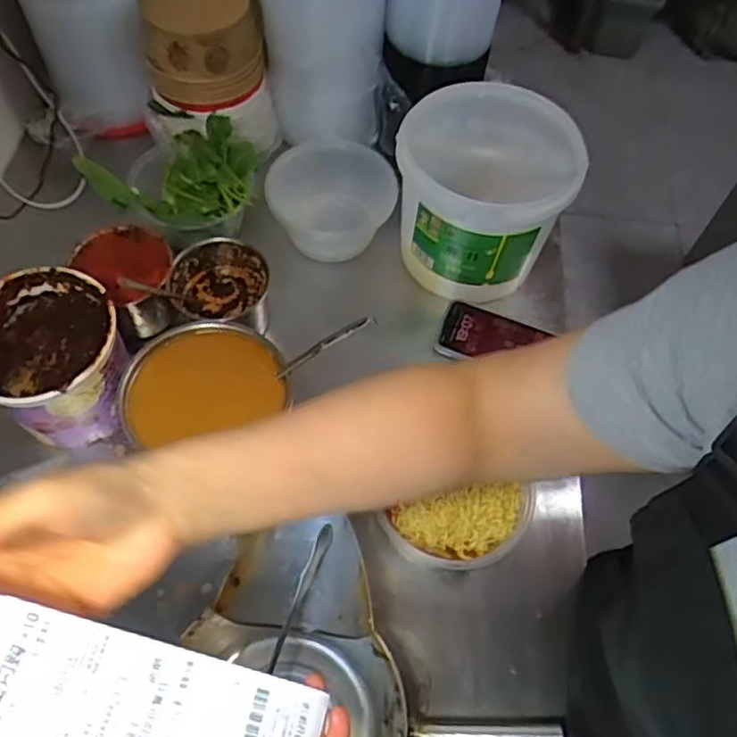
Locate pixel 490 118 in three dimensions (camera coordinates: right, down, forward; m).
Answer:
(0.150, -0.309, 0.819)

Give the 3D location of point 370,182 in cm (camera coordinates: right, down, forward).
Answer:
(0.3, -25.4, 90.6)

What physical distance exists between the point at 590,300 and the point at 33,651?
1.849 metres

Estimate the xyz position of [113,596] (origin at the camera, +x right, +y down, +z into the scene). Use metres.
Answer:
(-0.137, 0.123, 0.357)

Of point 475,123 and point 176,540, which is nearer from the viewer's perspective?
point 176,540

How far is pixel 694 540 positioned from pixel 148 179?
845 millimetres

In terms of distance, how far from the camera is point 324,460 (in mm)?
394

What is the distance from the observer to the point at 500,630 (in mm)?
681

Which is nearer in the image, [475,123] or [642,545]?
[642,545]

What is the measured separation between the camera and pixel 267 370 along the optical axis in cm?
71.5

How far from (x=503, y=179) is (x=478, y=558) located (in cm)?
50.1

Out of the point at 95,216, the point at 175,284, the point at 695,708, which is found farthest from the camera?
the point at 95,216

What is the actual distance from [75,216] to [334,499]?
2.251ft

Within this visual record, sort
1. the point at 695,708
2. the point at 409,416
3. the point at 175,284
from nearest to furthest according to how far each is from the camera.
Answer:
the point at 695,708 < the point at 409,416 < the point at 175,284

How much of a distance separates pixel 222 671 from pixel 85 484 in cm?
12.0

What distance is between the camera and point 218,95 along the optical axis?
0.923 meters

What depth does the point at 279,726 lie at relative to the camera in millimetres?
345

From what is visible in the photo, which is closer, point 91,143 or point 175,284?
point 175,284

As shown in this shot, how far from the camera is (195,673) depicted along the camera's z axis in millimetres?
338

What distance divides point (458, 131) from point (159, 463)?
62.6cm

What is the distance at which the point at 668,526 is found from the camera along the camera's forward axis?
1.011ft

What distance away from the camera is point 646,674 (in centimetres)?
33.1

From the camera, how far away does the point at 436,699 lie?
639 mm
